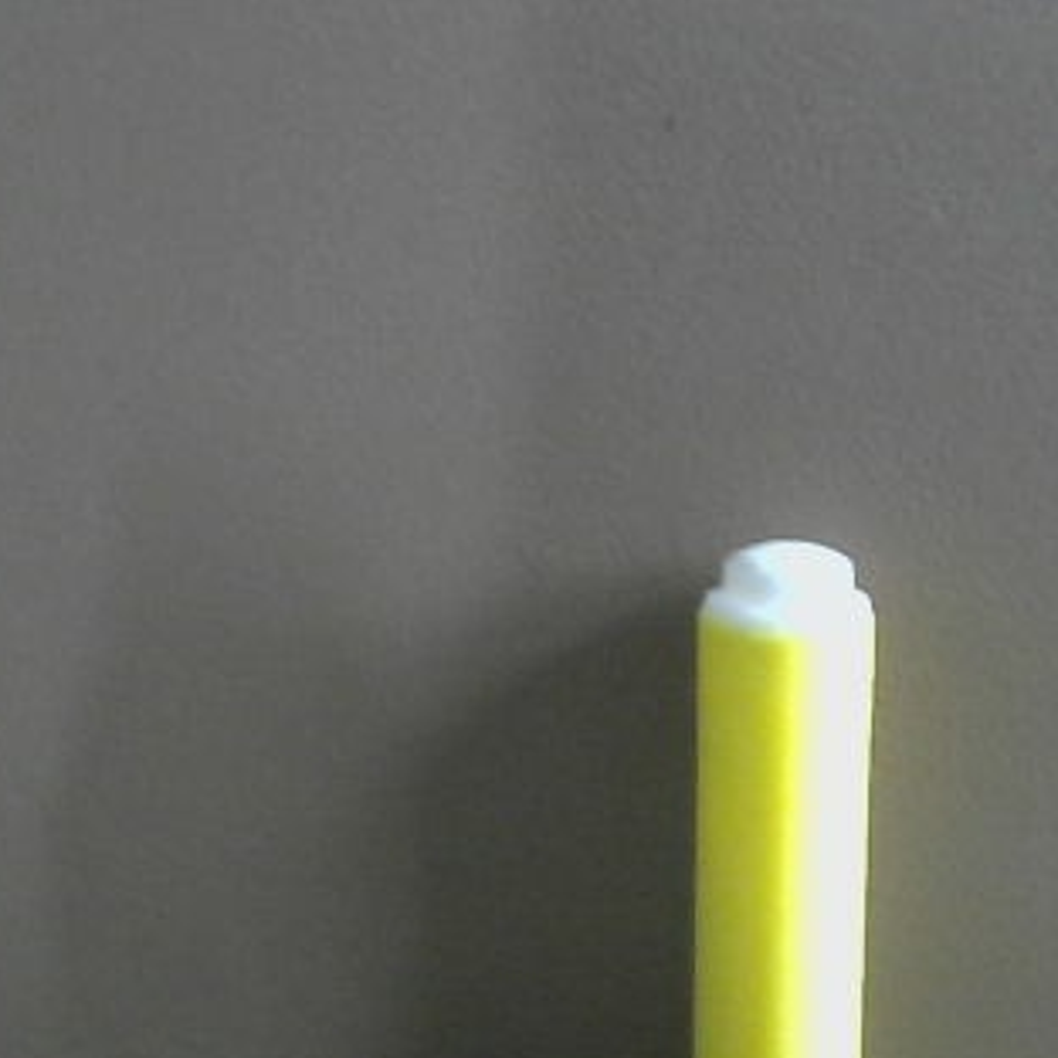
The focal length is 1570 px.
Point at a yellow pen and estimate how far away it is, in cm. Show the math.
Location: (788, 625)
Edges: (695, 891), (861, 893)
Apparent size = √((861 − 695)² + (893 − 891)²) = 166 px
Actual size ≈ 1.5 cm
Depth = focal length × actual size ÷ apparent size = 1570 × 1.5 ÷ 166 = 14.2 cm
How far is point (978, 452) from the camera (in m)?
0.15
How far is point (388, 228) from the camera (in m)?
0.15
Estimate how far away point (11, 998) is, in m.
0.15
